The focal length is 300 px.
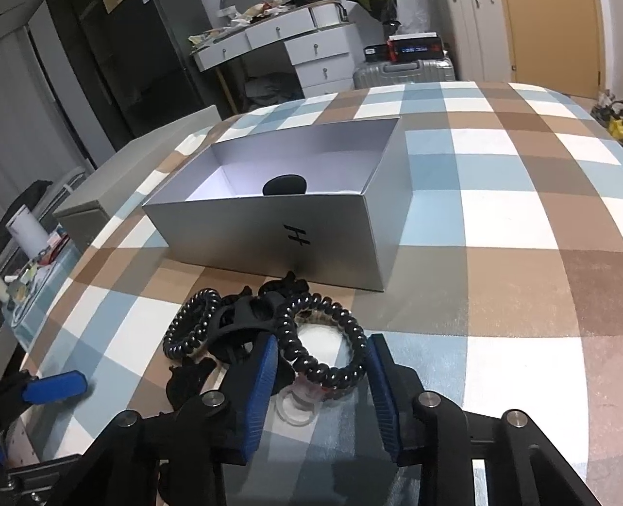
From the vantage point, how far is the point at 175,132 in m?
0.53

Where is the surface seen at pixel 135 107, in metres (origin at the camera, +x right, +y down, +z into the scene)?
(-1.437, -1.194, 1.923)

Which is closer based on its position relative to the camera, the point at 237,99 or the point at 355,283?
the point at 355,283

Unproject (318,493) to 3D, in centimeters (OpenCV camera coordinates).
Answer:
(0.2, 10.1, 9.6)

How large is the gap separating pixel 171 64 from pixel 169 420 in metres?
2.17

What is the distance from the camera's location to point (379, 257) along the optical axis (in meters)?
0.15

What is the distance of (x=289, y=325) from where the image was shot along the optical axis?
0.430 ft

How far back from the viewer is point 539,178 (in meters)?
0.19

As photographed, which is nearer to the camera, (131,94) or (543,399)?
(543,399)

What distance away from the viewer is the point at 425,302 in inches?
5.94

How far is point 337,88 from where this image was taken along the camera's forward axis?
1503 mm

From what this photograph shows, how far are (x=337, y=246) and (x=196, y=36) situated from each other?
216.8 centimetres

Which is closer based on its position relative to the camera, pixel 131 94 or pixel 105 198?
pixel 105 198

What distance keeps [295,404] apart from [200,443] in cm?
8.2

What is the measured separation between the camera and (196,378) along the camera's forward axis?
150 millimetres

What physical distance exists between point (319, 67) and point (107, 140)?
7.233 ft

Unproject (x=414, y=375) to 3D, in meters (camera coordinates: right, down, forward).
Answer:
(0.033, 0.039, 0.086)

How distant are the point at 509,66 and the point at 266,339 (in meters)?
1.68

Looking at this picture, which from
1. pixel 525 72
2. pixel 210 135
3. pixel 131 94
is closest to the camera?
pixel 210 135

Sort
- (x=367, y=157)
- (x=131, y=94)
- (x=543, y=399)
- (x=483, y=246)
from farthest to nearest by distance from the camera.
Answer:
(x=131, y=94)
(x=367, y=157)
(x=483, y=246)
(x=543, y=399)

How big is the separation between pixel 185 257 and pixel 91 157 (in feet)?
11.03

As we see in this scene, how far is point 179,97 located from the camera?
68.71 inches

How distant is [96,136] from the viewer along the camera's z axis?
225.3 centimetres
